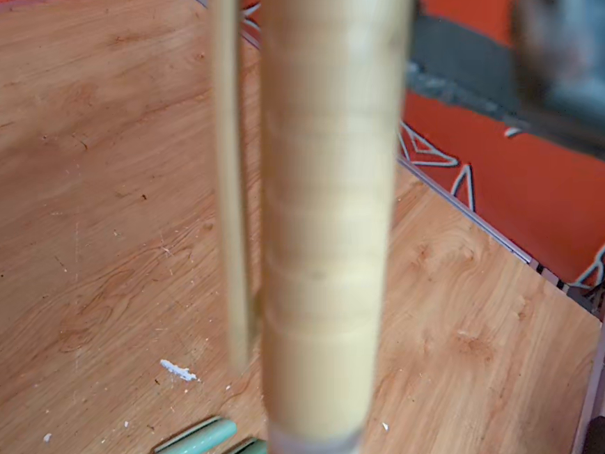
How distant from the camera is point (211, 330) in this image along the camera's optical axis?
36.8 centimetres

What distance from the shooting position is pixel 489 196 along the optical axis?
0.642m

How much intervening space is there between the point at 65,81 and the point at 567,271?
0.639m

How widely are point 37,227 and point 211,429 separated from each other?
0.683 feet

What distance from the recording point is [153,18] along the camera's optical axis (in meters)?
0.608

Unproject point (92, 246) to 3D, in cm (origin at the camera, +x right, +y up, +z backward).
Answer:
(-17.2, -1.6, -37.9)

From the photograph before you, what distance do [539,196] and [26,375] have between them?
1.916ft

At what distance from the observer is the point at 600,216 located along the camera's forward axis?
57.4cm

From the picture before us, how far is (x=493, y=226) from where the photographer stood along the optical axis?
655mm

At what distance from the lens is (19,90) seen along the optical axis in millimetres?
457

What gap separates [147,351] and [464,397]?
271 millimetres

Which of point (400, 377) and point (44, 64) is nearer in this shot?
point (400, 377)

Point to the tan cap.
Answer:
(331, 155)

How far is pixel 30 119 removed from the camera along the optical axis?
1.446 ft

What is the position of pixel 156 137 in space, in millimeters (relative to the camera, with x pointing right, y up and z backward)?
(-149, 83, -480)

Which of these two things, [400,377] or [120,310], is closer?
[120,310]

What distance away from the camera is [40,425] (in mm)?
287

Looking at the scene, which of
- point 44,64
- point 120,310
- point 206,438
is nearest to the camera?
point 206,438
